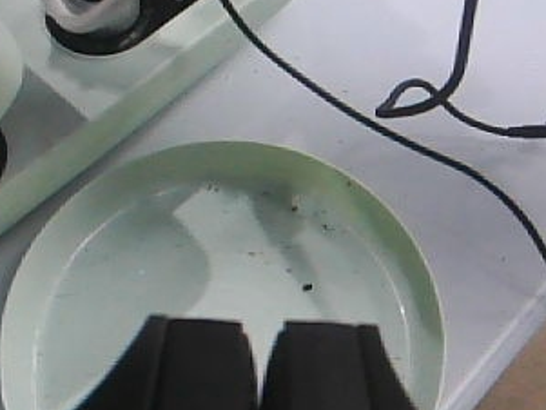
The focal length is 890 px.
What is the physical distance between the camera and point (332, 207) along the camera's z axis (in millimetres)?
421

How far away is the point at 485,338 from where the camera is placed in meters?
0.402

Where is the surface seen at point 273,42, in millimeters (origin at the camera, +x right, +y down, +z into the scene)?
(0, -87, 475)

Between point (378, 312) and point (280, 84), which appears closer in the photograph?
point (378, 312)

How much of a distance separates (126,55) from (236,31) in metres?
0.059

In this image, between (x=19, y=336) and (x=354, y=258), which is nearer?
(x=19, y=336)

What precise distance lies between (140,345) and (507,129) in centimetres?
38.6

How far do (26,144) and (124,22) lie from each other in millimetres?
71

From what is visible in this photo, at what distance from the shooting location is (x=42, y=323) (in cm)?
38.5

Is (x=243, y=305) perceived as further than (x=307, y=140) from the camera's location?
No

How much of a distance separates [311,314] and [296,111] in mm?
111

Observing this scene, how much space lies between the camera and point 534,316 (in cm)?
41.0

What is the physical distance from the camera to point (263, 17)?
43.5cm

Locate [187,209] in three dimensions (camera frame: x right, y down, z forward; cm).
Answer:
(-4.0, 0.2, 41.8)

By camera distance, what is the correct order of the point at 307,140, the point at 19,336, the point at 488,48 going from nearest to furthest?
1. the point at 19,336
2. the point at 307,140
3. the point at 488,48

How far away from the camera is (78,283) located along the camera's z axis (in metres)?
0.396

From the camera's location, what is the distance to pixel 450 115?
1.505ft

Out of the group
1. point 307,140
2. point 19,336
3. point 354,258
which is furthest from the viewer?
point 307,140

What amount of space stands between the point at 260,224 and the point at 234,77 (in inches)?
3.49

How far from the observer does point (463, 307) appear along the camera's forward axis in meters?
0.408

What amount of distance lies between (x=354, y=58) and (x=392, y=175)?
2.86 inches

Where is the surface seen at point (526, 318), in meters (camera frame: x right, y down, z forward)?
(0.115, 0.051, 0.408)

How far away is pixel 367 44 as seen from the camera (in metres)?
0.478
